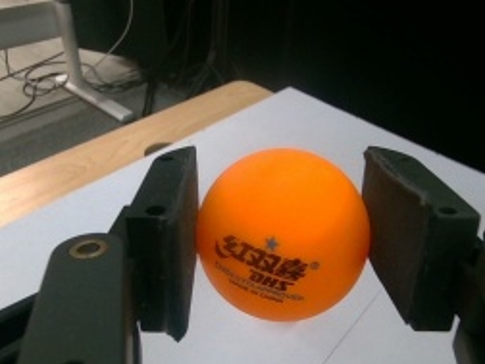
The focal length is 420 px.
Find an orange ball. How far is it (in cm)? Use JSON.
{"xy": [283, 226], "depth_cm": 9.8}
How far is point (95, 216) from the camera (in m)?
0.41
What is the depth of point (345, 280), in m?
0.10
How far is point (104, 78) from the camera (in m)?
2.14
